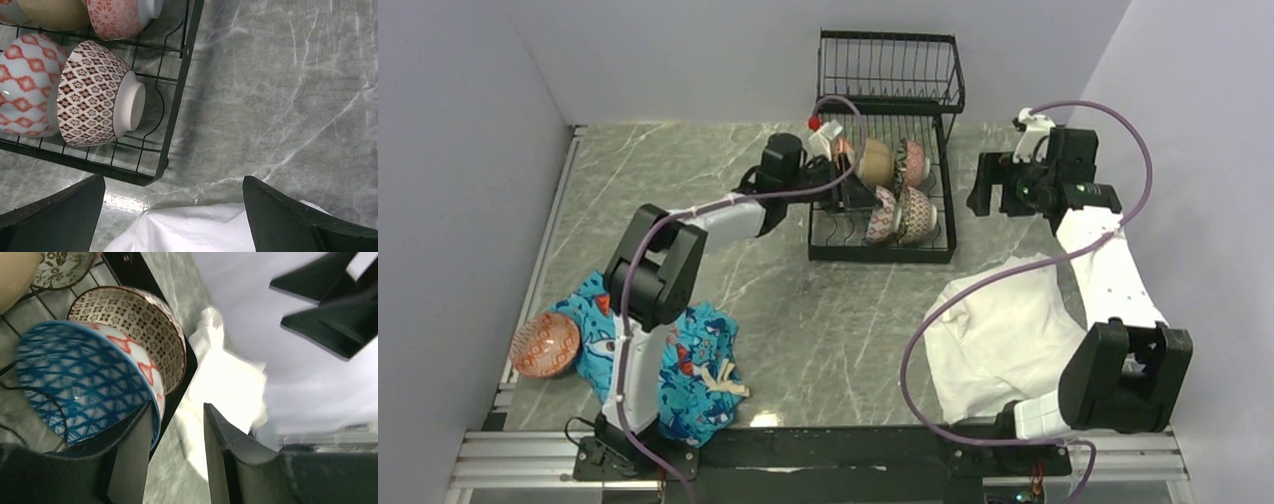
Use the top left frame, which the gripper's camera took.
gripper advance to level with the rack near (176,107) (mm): 143
